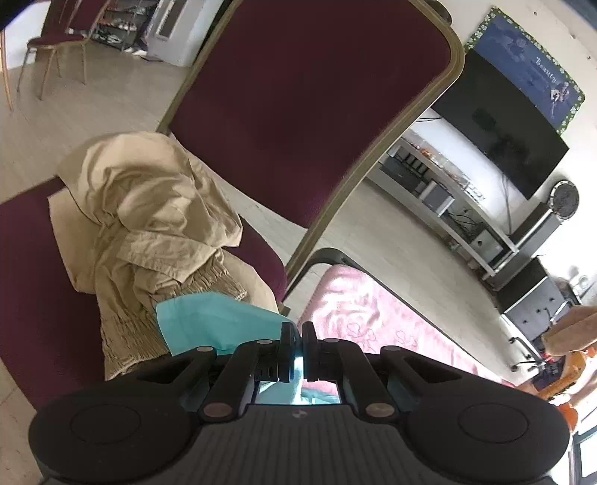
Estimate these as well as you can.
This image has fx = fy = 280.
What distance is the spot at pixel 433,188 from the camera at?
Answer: I'd estimate 2.022 metres.
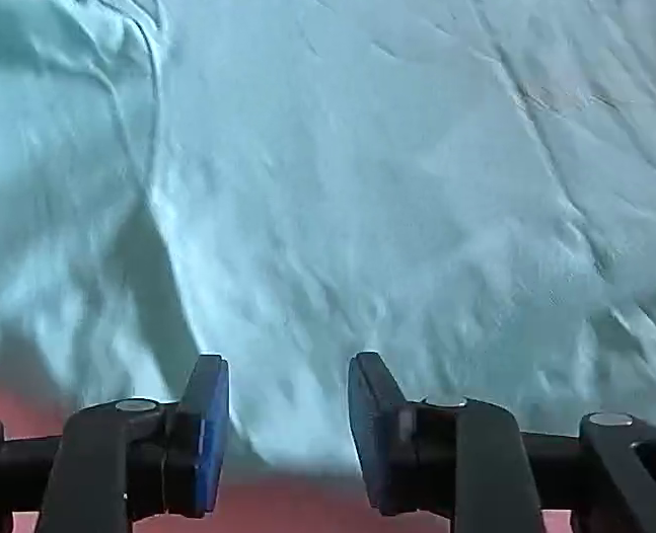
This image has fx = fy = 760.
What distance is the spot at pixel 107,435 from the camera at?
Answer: I'd estimate 0.093 metres.
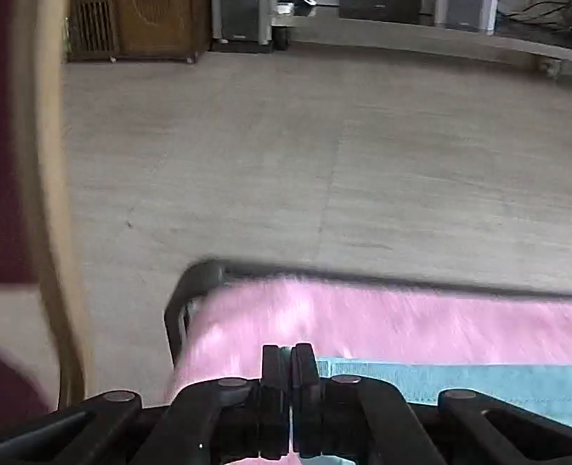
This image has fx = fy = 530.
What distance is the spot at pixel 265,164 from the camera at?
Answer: I'd estimate 1.405 metres.
